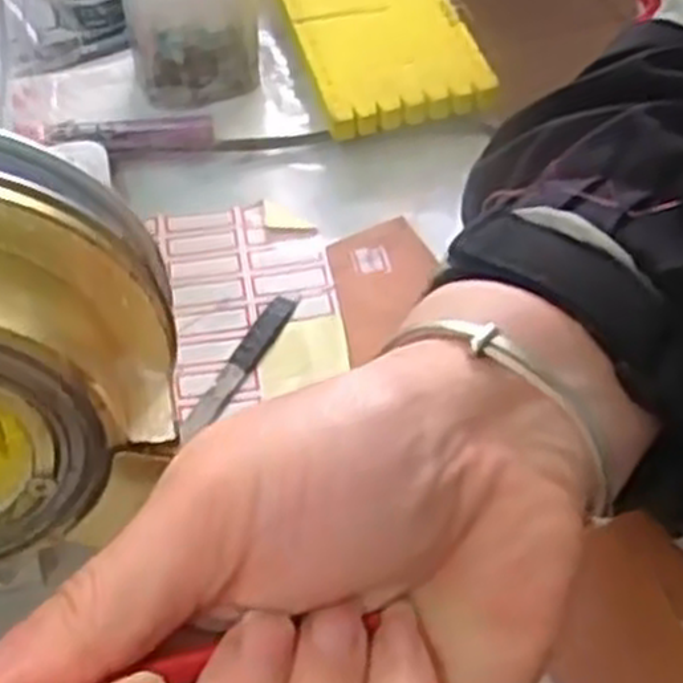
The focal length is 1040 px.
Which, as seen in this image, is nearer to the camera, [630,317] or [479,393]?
[479,393]

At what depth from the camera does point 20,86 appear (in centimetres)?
52.6

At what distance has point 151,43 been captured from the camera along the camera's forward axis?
1.555ft

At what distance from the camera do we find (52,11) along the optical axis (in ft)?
1.831

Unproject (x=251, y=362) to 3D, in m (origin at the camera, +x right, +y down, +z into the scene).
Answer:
(-0.035, 0.008, 0.405)

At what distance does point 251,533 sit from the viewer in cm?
19.5

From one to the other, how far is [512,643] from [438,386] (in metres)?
0.051

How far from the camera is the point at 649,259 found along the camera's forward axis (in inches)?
10.42

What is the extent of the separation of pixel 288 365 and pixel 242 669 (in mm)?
218

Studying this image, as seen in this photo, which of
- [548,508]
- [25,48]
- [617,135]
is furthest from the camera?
[25,48]

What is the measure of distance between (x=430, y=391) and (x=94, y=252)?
74 millimetres

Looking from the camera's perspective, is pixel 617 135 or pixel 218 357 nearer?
pixel 617 135

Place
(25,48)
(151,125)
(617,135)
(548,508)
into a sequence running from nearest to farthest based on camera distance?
(548,508), (617,135), (151,125), (25,48)

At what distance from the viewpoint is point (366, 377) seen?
0.729 ft

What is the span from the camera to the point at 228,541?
0.194 m

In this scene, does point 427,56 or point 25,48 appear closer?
point 427,56

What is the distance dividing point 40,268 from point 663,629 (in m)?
0.229

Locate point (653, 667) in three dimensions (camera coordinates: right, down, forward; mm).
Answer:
(92, 95, 333)

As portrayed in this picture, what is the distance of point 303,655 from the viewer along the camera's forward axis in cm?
19.7

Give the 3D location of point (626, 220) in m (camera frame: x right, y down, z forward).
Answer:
(0.072, -0.031, 0.269)

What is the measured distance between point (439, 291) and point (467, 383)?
0.136 ft

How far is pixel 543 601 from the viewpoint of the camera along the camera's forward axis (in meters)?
0.219

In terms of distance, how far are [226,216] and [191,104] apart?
81mm
